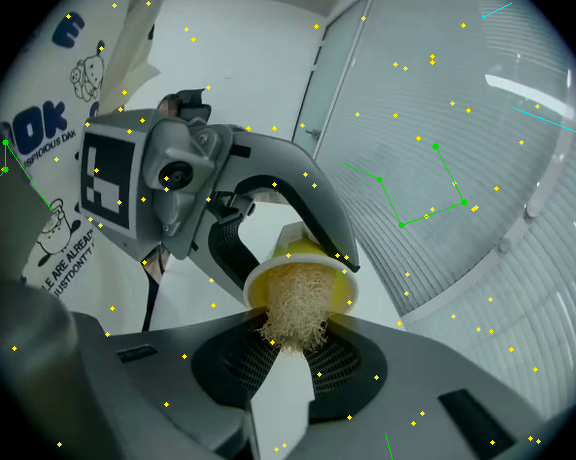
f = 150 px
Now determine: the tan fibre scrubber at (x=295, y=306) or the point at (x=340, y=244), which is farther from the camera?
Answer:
The point at (x=340, y=244), by depth.
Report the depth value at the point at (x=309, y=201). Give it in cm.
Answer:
Around 9.7 cm.
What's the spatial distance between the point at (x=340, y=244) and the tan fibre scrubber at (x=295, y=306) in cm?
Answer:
roughly 5.5 cm
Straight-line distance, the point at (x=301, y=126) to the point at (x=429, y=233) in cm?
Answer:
About 150.0 cm.
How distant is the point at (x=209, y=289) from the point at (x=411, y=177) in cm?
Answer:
roughly 62.5 cm
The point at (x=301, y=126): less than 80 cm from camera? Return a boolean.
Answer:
false
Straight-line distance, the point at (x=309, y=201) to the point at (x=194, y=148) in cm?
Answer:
It comes to 8.4 cm.
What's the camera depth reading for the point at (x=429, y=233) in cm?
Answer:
31.1 cm or so.
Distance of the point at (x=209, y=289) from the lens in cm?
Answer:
26.4 cm or so.
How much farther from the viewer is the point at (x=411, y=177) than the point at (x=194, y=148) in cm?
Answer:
It's 28.4 cm farther away.
